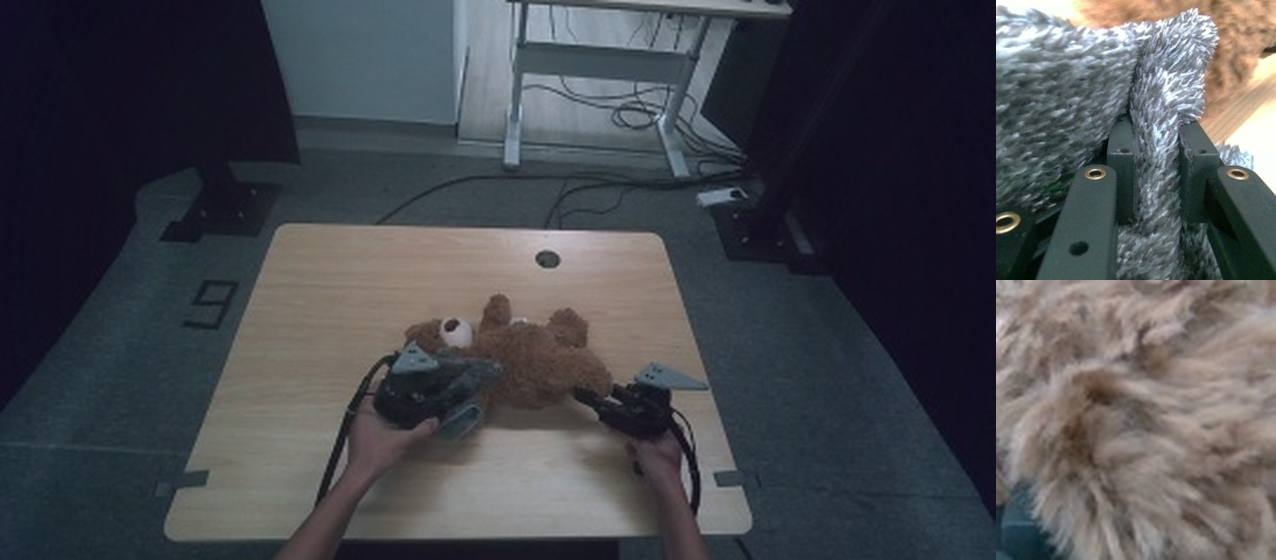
Find the depth of the spot at pixel (1076, 328). Give it in centimeters. Leave out the unit.
7.5

Find the depth of the plush leg at pixel (1227, 447). Give it in centimeters. Leave out the unit.
6.8

Find the depth of the spot at pixel (1108, 342). Give it in centimeters. Leave out the unit.
7.3

Find the depth of the spot at pixel (1190, 398). Give it in centimeters. Leave out the unit.
7.1

Find the depth of the spot at pixel (1114, 547). Give it in centimeters. Leave out the unit.
7.1

Find the depth of the spot at pixel (1032, 296). Give it in centimeters. Leave out the unit.
7.9

Please report the distance between the lens and the spot at pixel (1023, 509). Give it in centimeters. Leave out the unit.
7.9

I need the actual distance from the spot at pixel (1032, 296) to the plush leg at pixel (1227, 447), not the on-screen one. Give it in centimeters. Leave out the unit.
3.1

